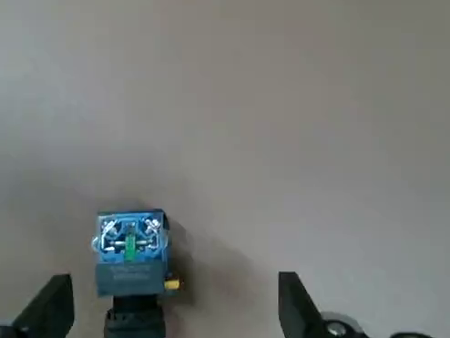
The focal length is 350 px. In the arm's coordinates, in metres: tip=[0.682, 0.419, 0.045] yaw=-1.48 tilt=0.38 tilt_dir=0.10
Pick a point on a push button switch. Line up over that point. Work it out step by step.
Push button switch: at (130, 283)
Going straight down, the gripper lands at: (178, 276)
Error right in the image ≈ -0.019 m
Error up in the image ≈ -0.002 m
Image right, in the arm's axes = (cos(yaw), sin(yaw)) = (cos(-1.48), sin(-1.48)) = (0.091, -0.996)
Image up, in the arm's axes = (-sin(yaw), cos(yaw)) = (0.996, 0.091)
Move = error right × image right + error up × image up = -0.019 × (0.091, -0.996) + (-0.002) × (0.996, 0.091) = (-0.004, 0.019) m
Target = tip + move = (0.682, 0.419) + (-0.004, 0.019) = (0.678, 0.438) m
Distance to move = √((-0.004)² + 0.019²) = 0.019 m
Lined up already (within 0.02 m)? 0.019 < 0.02, so yes
